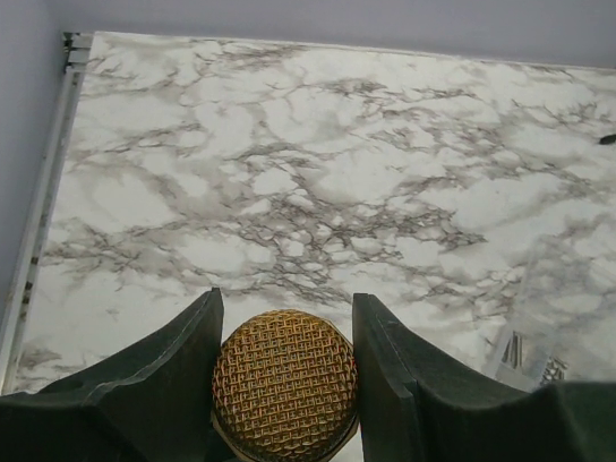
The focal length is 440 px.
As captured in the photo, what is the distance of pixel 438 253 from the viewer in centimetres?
56.9

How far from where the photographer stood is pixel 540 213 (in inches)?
24.25

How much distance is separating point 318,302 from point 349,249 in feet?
0.265

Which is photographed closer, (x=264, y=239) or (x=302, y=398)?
(x=302, y=398)

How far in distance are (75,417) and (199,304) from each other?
0.256ft

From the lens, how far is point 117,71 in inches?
25.05

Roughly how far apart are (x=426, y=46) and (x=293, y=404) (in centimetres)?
72.3

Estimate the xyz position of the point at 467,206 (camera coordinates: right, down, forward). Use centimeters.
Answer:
(21.8, -3.3, 60.6)

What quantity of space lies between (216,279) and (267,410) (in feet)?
1.359

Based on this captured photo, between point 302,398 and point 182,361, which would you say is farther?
point 302,398

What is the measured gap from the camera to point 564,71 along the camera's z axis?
748 millimetres

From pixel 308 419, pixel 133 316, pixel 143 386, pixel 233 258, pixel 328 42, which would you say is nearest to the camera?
pixel 143 386

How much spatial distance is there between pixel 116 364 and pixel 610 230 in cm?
70.7

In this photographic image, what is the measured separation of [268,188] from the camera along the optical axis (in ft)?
1.908

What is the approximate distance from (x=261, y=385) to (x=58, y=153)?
1.882 feet

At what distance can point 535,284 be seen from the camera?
0.565m

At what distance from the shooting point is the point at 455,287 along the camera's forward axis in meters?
0.552

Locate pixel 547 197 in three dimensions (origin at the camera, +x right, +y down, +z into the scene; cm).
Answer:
(34.3, -4.8, 62.9)

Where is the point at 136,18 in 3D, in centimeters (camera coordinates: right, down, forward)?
(-25.2, -31.1, 66.1)

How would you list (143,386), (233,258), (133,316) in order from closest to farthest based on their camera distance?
1. (143,386)
2. (133,316)
3. (233,258)

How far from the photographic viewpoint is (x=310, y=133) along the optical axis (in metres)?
0.628

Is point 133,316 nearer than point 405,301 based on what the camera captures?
Yes

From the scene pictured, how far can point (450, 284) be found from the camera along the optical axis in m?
0.551
